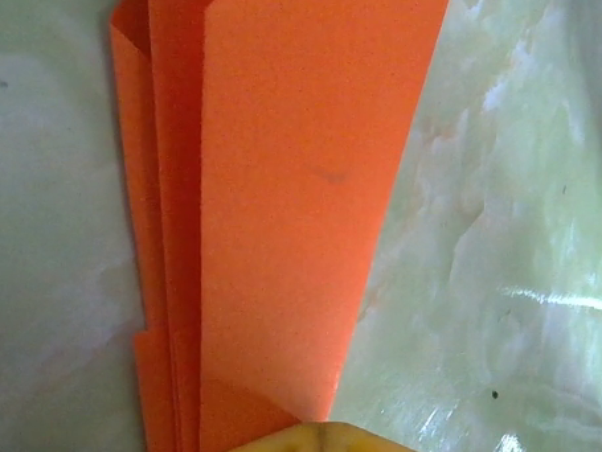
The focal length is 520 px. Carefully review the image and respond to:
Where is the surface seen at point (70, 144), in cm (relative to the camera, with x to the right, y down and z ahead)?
(-2.8, -1.0, 6.5)

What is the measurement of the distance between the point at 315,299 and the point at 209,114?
3.5cm

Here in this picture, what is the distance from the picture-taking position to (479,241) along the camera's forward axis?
14.5 centimetres

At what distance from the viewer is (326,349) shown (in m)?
0.091

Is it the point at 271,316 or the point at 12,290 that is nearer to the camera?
the point at 12,290

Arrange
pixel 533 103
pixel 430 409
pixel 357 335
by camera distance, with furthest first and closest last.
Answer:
pixel 533 103 → pixel 430 409 → pixel 357 335

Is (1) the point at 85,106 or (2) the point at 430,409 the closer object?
(1) the point at 85,106

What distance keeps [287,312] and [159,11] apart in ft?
0.154

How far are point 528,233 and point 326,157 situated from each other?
11.2 centimetres

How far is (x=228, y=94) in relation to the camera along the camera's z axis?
0.237 ft

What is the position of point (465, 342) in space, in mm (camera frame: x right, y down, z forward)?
(46, 33, 142)

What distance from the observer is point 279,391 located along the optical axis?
84 mm

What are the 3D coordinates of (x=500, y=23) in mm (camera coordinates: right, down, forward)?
(57, -58, 149)

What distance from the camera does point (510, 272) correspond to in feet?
0.530

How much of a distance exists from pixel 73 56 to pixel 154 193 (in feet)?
0.063

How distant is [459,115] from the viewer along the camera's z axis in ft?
0.440

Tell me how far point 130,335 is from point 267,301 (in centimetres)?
2.1

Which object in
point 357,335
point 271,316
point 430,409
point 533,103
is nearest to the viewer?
point 271,316

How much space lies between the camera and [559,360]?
0.199m

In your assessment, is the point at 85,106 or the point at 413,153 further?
the point at 413,153

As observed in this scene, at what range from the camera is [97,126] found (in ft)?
0.222

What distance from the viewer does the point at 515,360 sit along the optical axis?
0.168m

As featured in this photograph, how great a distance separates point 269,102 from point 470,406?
0.369 ft
